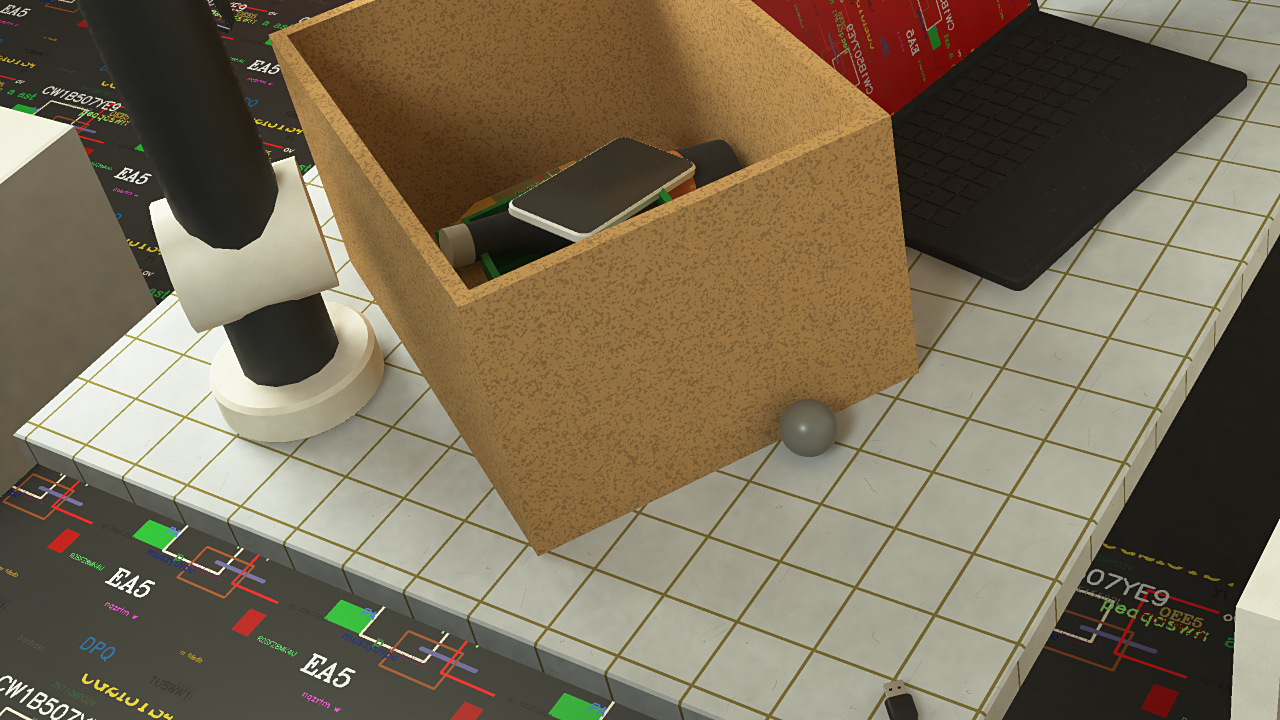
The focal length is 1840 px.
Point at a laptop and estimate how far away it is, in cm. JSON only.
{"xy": [1010, 118], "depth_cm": 148.4}
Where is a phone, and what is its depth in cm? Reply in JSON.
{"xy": [601, 189], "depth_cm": 132.2}
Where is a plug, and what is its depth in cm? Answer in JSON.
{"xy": [899, 702], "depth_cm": 107.9}
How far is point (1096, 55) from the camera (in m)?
1.528
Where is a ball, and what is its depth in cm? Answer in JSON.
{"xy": [808, 427], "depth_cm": 122.9}
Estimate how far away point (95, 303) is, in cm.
264.9
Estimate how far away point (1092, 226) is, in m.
1.379
